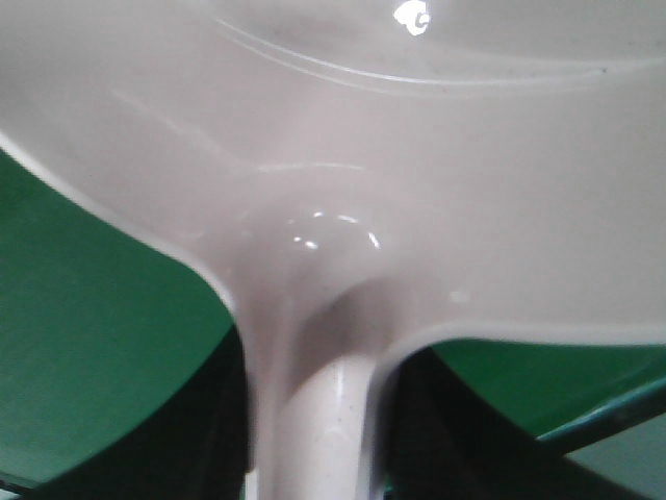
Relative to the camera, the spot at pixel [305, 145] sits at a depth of 125 mm.
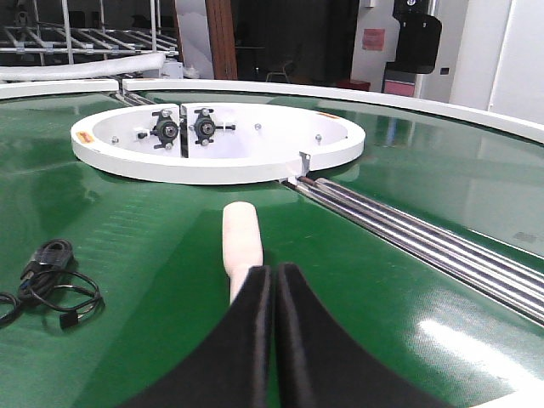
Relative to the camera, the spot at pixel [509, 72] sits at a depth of 3336 mm.
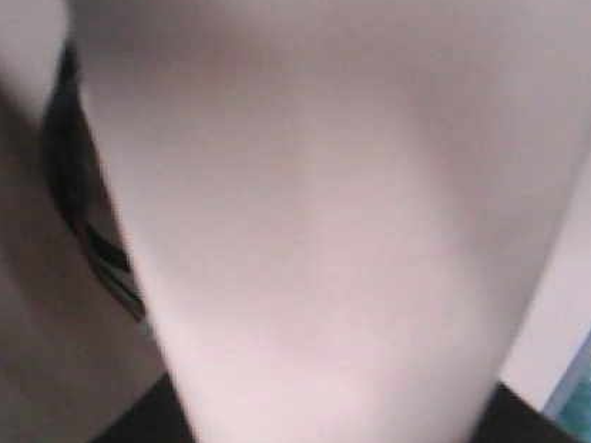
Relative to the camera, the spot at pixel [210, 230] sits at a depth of 66 mm.
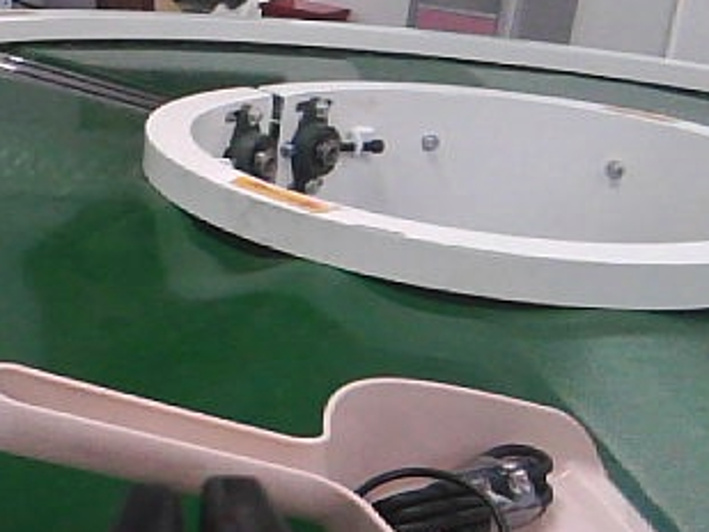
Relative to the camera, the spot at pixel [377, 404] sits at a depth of 462 mm.
